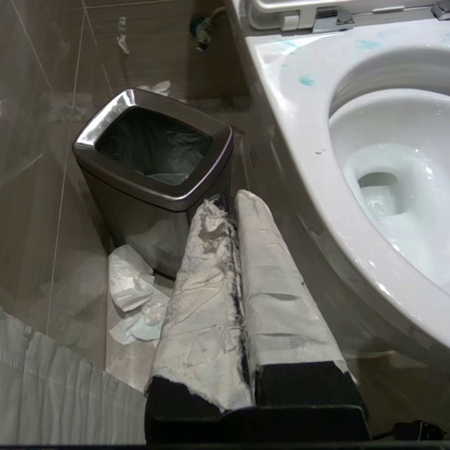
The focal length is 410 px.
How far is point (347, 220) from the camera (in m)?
0.410
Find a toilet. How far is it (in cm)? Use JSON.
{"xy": [417, 145], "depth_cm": 61.2}
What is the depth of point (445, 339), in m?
0.338
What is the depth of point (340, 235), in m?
0.400
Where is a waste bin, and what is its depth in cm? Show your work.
Pixel: (153, 147)
Edge pixels: (109, 229), (194, 108)
Apparent span = sqrt((194 - 109)^2 + (229 - 108)^2) = 148 px
Real span: about 28.4 cm
Depth = focal length * real span / apparent span = 410 * 28.4 / 148 = 78.7 cm
